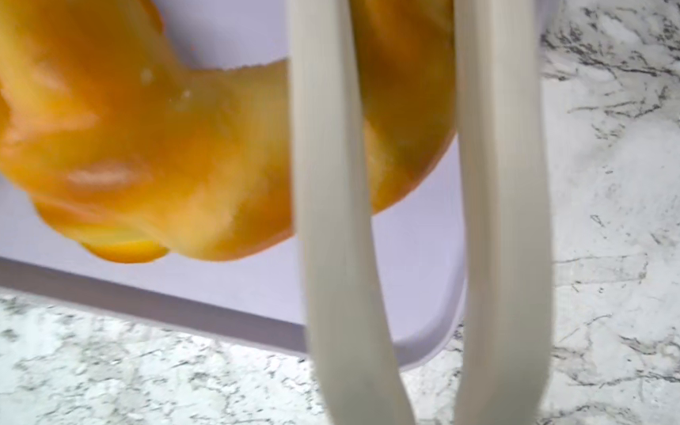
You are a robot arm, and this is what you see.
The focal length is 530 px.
How much distance separates the camera from point <301, 360> (inches)? Roughly is fine. 10
Point <669, 259> is how far from point <203, 10> (inches)? Roughly is fine. 9
How far is point <679, 152> from where the picture was taken (inches)? Roughly is fine. 9
For point <119, 91> and point <598, 73>, whose distance to the camera is larger? point <598, 73>
Range to point <638, 217> (inches)? Roughly is fine. 9
Work out how far point <119, 91> is from point <598, 73>. [inches] Roughly is fine. 7
